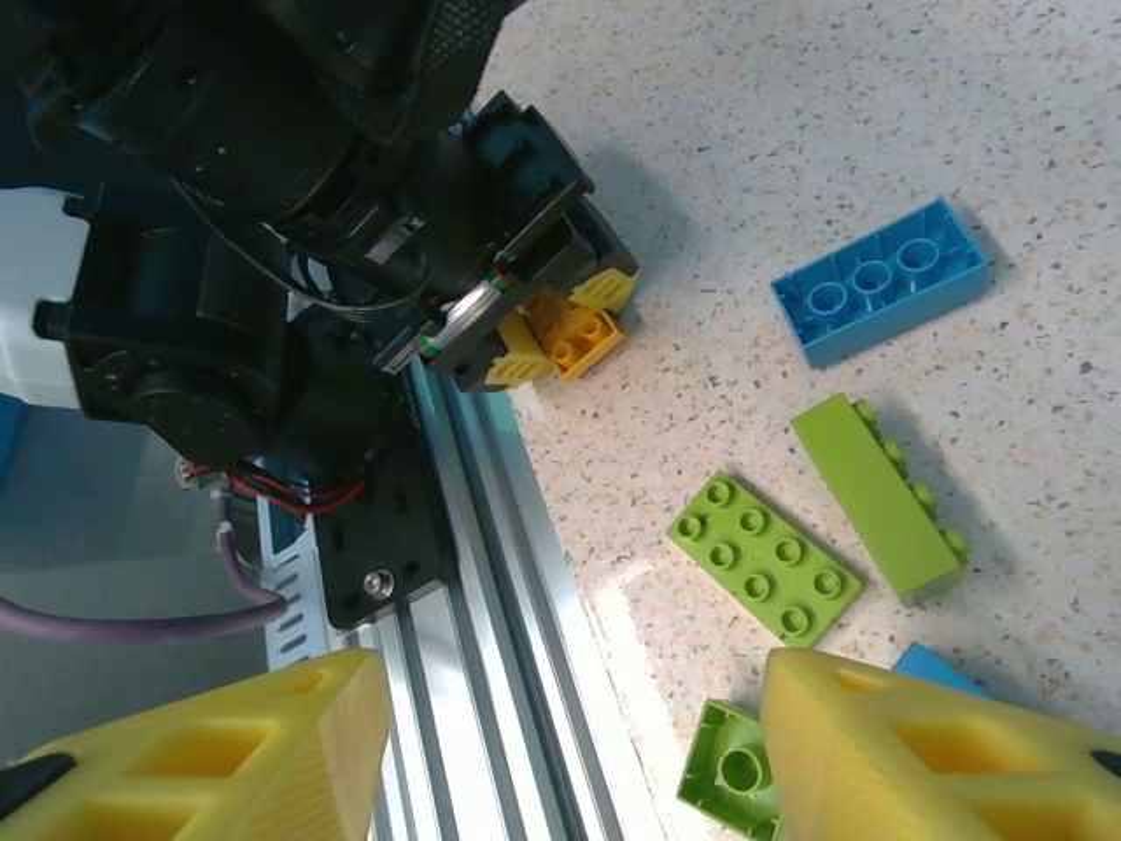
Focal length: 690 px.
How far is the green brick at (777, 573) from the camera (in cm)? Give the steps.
True size ≈ 6.3 cm
Endpoints: (691, 501), (835, 621)
Apparent size = √((835 − 691)² + (621 − 501)²) = 187 px
Depth = focal length × true size ÷ apparent size = 690 × 6.3 ÷ 187 = 23.2 cm
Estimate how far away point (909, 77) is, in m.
0.283
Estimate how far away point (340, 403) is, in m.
0.304
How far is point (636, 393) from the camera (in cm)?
29.3
